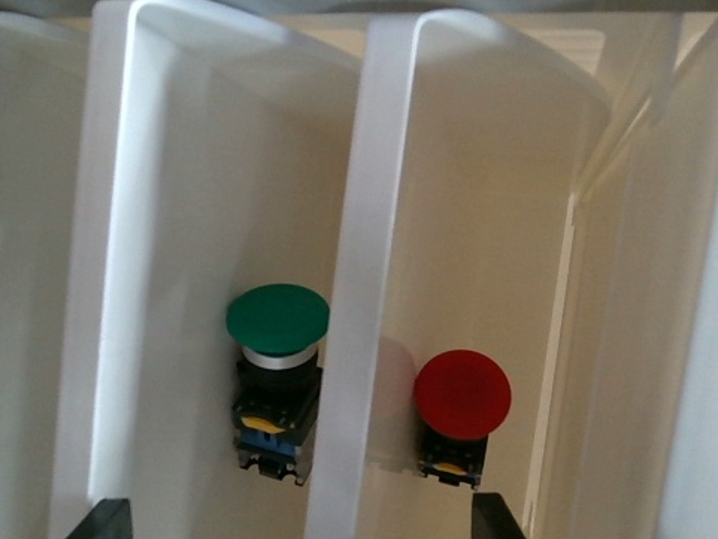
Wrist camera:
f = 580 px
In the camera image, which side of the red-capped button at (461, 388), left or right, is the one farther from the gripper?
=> Right
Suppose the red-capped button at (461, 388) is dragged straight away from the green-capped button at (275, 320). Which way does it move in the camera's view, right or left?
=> Right
